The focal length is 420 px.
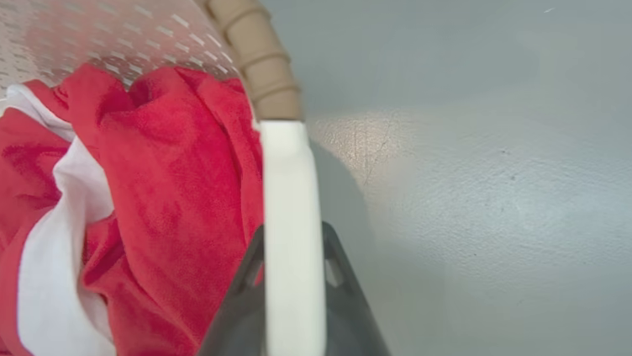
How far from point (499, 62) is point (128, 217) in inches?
7.33

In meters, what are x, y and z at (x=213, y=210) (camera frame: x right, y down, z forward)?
(-0.035, 0.011, 0.140)

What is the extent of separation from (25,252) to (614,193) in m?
0.258

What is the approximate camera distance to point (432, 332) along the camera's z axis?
194 millimetres

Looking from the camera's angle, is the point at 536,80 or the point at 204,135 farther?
the point at 536,80

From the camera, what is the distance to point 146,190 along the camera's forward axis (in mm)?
139

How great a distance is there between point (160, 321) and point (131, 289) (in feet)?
0.051

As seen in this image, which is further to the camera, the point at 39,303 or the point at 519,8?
the point at 519,8

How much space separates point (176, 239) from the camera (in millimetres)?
137

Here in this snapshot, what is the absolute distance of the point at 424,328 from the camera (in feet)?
0.638

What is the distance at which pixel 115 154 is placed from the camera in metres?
0.142

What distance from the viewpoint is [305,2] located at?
213mm

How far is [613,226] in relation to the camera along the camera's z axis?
0.196 m

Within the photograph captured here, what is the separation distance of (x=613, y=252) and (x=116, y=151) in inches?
8.73

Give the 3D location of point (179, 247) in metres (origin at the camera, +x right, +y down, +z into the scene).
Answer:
(-0.046, 0.024, 0.136)

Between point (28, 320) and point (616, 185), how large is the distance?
263 mm

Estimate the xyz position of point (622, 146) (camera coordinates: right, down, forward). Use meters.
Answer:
(0.151, -0.015, 0.205)

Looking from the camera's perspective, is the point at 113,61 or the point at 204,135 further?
the point at 113,61

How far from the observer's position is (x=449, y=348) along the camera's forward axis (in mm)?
194

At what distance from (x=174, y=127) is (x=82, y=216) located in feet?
0.163

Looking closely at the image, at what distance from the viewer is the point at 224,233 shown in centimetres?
14.0
